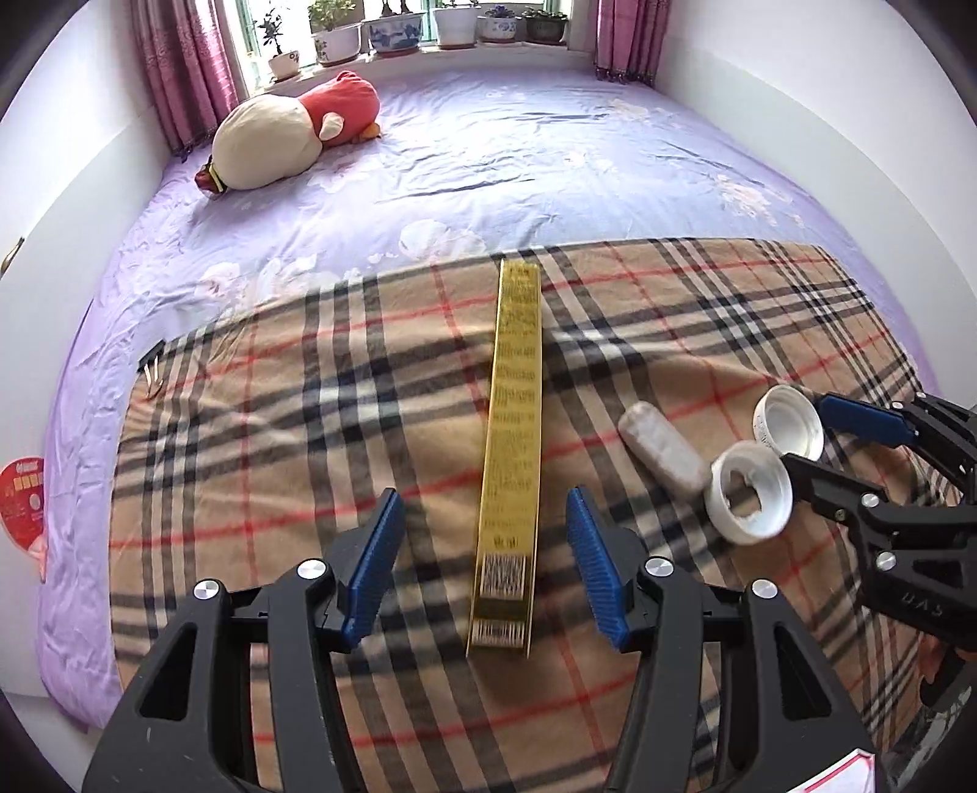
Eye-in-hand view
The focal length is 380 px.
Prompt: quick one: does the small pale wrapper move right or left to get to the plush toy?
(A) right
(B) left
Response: B

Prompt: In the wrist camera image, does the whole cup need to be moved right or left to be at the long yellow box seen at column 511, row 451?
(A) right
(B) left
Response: B

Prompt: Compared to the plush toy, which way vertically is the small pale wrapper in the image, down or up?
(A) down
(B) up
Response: A

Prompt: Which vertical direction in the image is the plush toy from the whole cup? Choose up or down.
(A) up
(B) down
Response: A

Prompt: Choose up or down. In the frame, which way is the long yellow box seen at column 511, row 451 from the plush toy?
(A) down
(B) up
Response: A

